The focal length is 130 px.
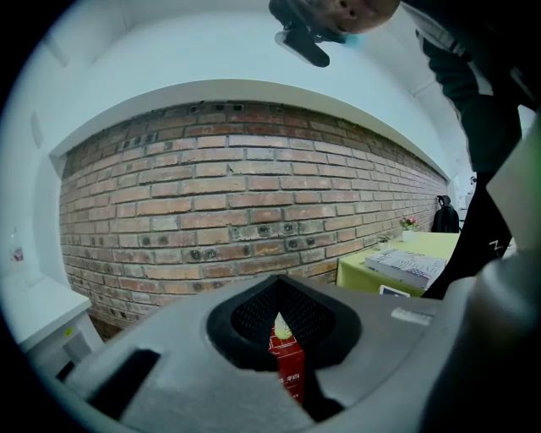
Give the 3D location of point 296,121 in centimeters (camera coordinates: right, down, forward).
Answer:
(10.5, -41.7, 49.4)

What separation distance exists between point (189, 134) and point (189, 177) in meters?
0.177

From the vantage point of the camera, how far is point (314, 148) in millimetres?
508

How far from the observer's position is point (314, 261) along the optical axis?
0.486 meters

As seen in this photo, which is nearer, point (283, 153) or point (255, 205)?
point (255, 205)

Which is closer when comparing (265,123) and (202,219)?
(202,219)

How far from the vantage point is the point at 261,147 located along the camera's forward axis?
455 millimetres

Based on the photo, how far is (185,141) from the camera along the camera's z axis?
387 mm

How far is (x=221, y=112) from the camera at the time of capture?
1.378 feet

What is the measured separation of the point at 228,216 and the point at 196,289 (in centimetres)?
29.2

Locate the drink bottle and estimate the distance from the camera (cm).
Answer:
(281, 326), 32.6 cm

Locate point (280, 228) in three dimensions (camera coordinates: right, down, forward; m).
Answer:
(0.027, 0.053, 0.456)

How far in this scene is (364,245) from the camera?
21.74 inches

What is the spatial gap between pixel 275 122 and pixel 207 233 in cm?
51.5

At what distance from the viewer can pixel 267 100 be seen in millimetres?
413

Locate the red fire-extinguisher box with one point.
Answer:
(289, 363)

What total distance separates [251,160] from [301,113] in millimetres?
352

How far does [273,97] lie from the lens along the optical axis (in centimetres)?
40.0

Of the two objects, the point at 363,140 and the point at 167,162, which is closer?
the point at 167,162
